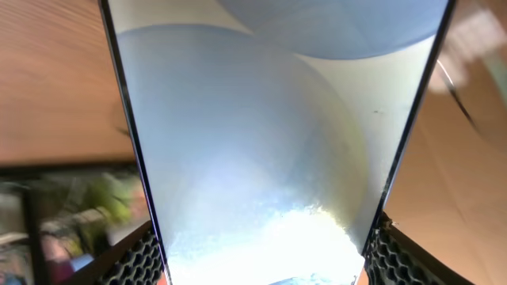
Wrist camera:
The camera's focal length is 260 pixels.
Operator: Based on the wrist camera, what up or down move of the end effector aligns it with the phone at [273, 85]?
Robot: 5.5cm up.
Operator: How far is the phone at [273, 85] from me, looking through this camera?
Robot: 7.2cm.
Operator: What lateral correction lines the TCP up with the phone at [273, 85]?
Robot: 0.6cm to the right.
